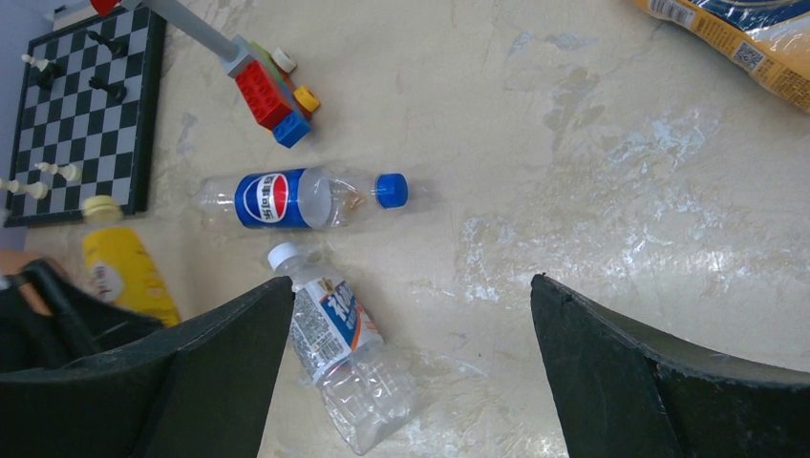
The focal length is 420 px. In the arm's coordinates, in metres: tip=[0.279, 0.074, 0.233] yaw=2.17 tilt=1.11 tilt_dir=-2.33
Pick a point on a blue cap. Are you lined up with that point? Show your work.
Blue cap: at (392, 183)
Going straight down, the gripper lands at: (516, 327)
Offset right in the picture ≈ -0.088 m
Offset up in the picture ≈ 0.119 m
Picture right, in the arm's axes = (cos(yaw), sin(yaw)) = (cos(2.17), sin(2.17)) = (-0.564, 0.826)
Picture up, in the arm's axes = (-sin(yaw), cos(yaw)) = (-0.826, -0.564)
Move = offset right · picture right + offset up · picture up = -0.088 · (-0.564, 0.826) + 0.119 · (-0.826, -0.564) = (-0.049, -0.140) m
Goal = tip + move = (0.279, 0.074) + (-0.049, -0.140) = (0.230, -0.066) m
Distance to move = √((-0.049)² + (-0.140)²) = 0.148 m
Lined up (within 0.02 m)? 0.148 ≥ 0.02, so no
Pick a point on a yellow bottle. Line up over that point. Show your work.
Yellow bottle: at (127, 281)
Going straight down, the gripper lands at: (516, 327)
Offset right in the picture ≈ -0.347 m
Offset up in the picture ≈ 0.045 m
Picture right, in the arm's axes = (cos(yaw), sin(yaw)) = (cos(2.17), sin(2.17)) = (-0.564, 0.826)
Picture up, in the arm's axes = (-sin(yaw), cos(yaw)) = (-0.826, -0.564)
Move = offset right · picture right + offset up · picture up = -0.347 · (-0.564, 0.826) + 0.045 · (-0.826, -0.564) = (0.159, -0.312) m
Goal = tip + move = (0.279, 0.074) + (0.159, -0.312) = (0.438, -0.238) m
Distance to move = √(0.159² + (-0.312)²) = 0.350 m
Lined up to begin with (within 0.02 m)? 0.350 ≥ 0.02, so no
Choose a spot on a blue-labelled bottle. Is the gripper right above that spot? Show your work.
Blue-labelled bottle: at (316, 197)
Going straight down, the gripper lands at: (516, 327)
Offset right in the picture ≈ -0.157 m
Offset up in the picture ≈ 0.114 m
Picture right, in the arm's axes = (cos(yaw), sin(yaw)) = (cos(2.17), sin(2.17)) = (-0.564, 0.826)
Picture up, in the arm's axes = (-sin(yaw), cos(yaw)) = (-0.826, -0.564)
Move = offset right · picture right + offset up · picture up = -0.157 · (-0.564, 0.826) + 0.114 · (-0.826, -0.564) = (-0.006, -0.194) m
Goal = tip + move = (0.279, 0.074) + (-0.006, -0.194) = (0.273, -0.120) m
Distance to move = √((-0.006)² + (-0.194)²) = 0.194 m
Lined up (within 0.02 m)? 0.194 ≥ 0.02, so no
